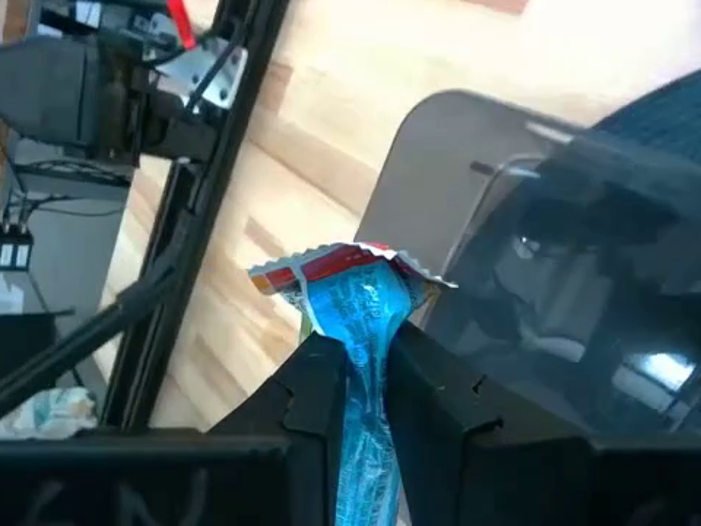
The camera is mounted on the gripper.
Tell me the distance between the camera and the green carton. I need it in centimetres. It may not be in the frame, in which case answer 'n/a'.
n/a
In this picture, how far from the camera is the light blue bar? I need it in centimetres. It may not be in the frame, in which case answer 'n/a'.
9.4 cm, roughly.
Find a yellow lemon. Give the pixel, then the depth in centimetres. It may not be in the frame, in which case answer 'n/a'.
n/a
